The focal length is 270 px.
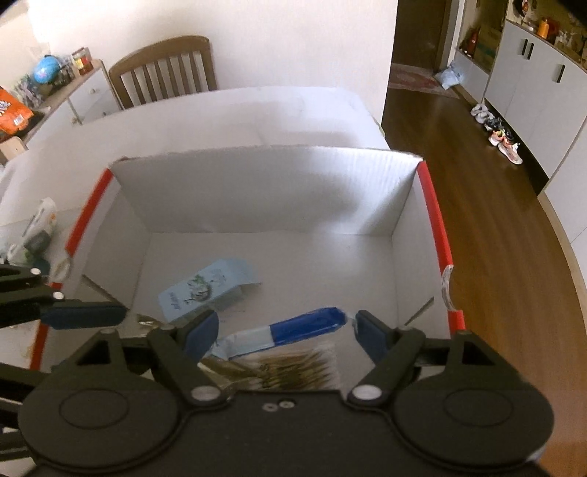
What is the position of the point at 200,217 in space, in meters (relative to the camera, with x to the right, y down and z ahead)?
(-0.084, -0.033, 0.253)

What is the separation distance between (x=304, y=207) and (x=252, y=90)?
13.41 inches

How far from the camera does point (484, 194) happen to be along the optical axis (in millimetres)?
1194

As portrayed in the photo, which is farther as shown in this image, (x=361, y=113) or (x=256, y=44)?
(x=256, y=44)

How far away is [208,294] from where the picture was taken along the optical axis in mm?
208

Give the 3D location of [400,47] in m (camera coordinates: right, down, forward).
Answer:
(1.024, -1.848, 1.815)

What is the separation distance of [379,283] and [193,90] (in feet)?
3.61

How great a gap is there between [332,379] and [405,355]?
12.3 centimetres

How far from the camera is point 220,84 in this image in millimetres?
971

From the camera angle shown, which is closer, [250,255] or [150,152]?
[250,255]

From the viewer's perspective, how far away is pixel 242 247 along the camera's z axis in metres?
0.27

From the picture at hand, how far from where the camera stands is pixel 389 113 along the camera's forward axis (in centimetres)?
162.7

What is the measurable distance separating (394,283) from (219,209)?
173mm

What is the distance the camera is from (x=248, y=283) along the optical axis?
221mm

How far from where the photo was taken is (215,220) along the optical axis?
0.844ft

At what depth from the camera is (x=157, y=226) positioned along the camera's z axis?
0.872 feet

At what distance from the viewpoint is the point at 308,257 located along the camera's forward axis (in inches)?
9.99

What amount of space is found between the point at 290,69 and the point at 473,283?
115.8 centimetres

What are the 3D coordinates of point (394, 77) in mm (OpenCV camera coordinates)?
(910, -1475, 1859)

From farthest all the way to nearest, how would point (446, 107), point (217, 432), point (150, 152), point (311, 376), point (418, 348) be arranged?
1. point (446, 107)
2. point (150, 152)
3. point (311, 376)
4. point (418, 348)
5. point (217, 432)

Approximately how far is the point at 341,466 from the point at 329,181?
7.70 inches

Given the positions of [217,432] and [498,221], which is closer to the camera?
[217,432]

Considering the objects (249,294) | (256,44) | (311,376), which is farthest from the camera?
(256,44)
